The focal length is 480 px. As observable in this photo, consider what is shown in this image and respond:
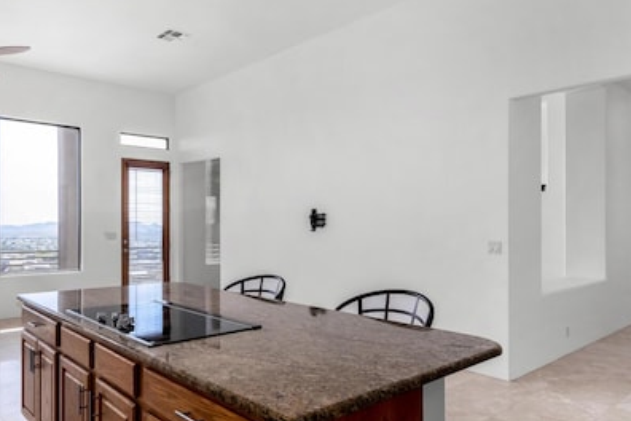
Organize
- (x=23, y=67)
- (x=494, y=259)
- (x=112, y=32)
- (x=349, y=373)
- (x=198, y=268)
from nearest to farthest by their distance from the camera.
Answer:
1. (x=349, y=373)
2. (x=494, y=259)
3. (x=112, y=32)
4. (x=23, y=67)
5. (x=198, y=268)

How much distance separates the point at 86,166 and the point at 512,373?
19.2 ft

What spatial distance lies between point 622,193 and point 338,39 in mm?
4056

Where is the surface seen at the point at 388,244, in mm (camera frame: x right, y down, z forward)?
(678, 342, 4962)

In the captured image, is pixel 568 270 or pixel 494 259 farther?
pixel 568 270

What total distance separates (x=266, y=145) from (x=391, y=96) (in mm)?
1916

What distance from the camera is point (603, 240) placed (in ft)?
20.1

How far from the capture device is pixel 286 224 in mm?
5997

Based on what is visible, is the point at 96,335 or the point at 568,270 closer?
the point at 96,335

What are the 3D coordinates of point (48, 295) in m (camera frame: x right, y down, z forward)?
(-1.63, 0.52, 2.73)

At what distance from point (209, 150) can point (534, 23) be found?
4518 millimetres

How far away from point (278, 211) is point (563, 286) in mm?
3124

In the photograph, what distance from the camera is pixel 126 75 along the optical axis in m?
6.67

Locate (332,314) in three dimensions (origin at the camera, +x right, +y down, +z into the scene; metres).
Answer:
(0.07, 0.51, 2.39)

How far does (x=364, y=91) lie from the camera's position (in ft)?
17.0

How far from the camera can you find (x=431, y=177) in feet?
15.3

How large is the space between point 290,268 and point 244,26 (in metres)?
2.82

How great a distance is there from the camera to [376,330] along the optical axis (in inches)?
81.7

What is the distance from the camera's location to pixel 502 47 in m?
4.25

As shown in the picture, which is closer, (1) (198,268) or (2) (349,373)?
(2) (349,373)

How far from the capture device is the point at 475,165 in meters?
4.39

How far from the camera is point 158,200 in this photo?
7651 mm

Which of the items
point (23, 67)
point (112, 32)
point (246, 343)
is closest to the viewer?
point (246, 343)
